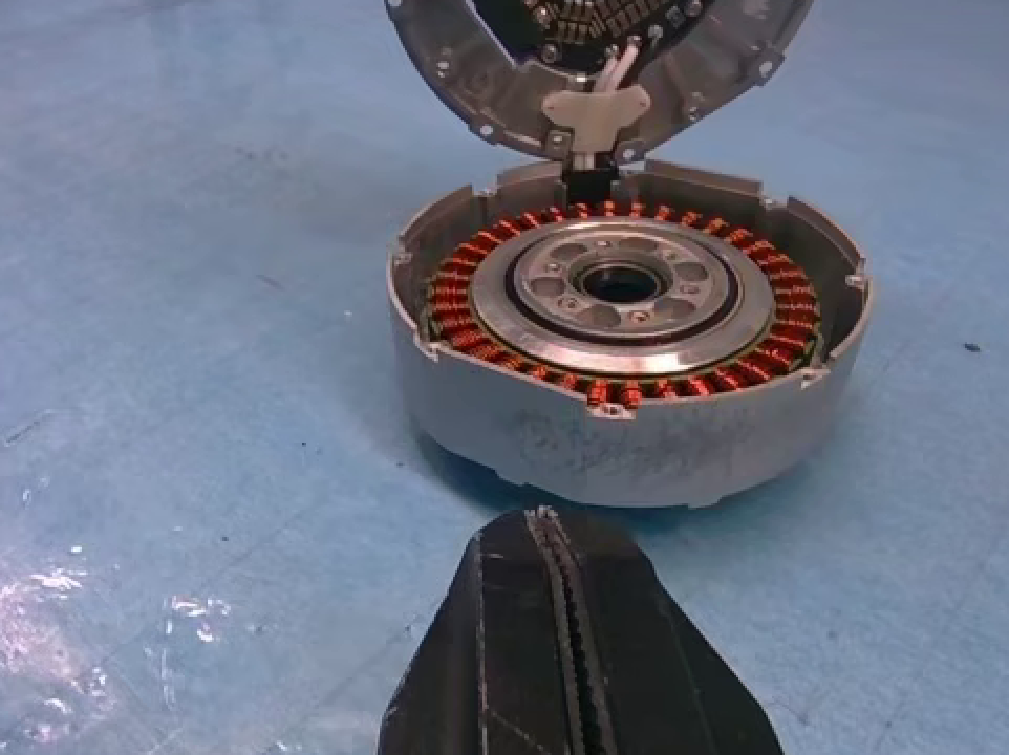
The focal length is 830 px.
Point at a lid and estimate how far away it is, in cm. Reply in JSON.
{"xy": [575, 49], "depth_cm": 18.3}
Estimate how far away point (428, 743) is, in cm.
6.5
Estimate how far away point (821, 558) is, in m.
0.17
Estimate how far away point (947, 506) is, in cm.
17.5
